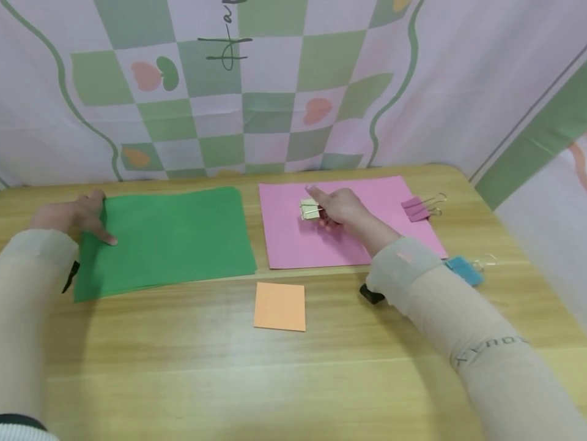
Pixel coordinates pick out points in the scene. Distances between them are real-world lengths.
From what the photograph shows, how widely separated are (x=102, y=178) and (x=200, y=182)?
0.685ft

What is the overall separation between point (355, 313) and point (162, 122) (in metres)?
0.464

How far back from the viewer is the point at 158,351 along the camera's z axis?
386mm

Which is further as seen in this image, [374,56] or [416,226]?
[416,226]

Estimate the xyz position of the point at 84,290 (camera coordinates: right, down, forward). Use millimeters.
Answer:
(-333, 126, 419)

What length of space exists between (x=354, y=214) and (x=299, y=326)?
19.6 centimetres

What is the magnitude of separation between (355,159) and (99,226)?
1.717ft

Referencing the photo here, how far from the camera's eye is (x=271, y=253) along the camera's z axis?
0.510m

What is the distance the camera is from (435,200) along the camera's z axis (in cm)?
57.8

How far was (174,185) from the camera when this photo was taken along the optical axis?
2.023 feet

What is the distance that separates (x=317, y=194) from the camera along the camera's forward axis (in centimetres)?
50.7

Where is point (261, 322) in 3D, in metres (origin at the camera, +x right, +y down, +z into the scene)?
(-0.048, 0.168, 0.430)

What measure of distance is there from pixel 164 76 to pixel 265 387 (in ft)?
1.636

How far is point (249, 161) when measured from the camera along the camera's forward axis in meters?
0.601

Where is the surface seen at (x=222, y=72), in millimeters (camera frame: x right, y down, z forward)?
(-103, -242, 418)

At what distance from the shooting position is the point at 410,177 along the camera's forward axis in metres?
0.664

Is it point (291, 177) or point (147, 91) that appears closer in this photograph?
point (147, 91)

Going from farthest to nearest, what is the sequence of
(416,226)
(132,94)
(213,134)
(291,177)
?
(291,177), (416,226), (213,134), (132,94)

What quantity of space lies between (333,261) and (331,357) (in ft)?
0.539

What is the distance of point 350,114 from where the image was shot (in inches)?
21.43

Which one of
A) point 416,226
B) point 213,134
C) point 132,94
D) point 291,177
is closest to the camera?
point 132,94

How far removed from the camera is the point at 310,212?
509mm

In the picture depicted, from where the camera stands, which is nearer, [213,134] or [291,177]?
[213,134]
